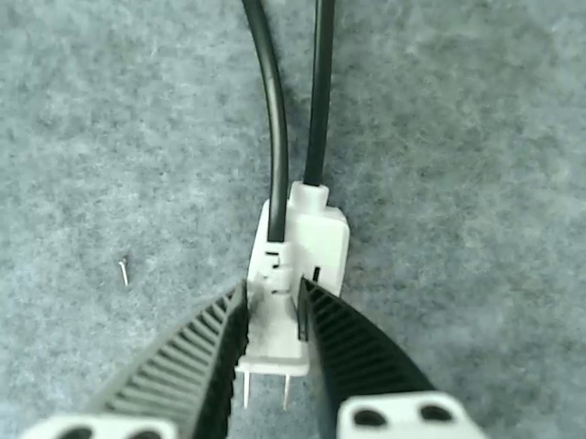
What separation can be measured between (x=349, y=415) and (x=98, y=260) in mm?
108

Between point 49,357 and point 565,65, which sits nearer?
point 565,65

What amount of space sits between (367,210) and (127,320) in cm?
9.5

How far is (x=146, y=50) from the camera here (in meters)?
0.125

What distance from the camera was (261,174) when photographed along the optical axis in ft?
0.451

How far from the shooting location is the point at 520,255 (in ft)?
0.496

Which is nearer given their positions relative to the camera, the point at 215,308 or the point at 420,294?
the point at 215,308

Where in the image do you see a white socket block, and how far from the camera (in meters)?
(320, 233), 0.125 meters

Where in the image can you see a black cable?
[276, 120]

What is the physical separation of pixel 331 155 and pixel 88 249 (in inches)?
3.50

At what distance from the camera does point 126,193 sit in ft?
0.450

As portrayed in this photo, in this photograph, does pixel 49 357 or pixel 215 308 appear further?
pixel 49 357

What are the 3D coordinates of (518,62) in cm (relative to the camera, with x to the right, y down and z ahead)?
(7.2, -5.0, 13.1)

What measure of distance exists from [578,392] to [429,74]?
0.482ft

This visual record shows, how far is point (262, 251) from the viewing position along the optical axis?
12.5 cm

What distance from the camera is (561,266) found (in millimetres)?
153

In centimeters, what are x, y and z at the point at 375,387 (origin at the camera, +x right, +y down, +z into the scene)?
(1.6, 3.2, 7.9)

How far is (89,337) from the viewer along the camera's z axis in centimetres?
15.2

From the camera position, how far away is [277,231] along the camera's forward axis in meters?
0.122

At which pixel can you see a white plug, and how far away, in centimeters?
[273, 334], 12.2 centimeters
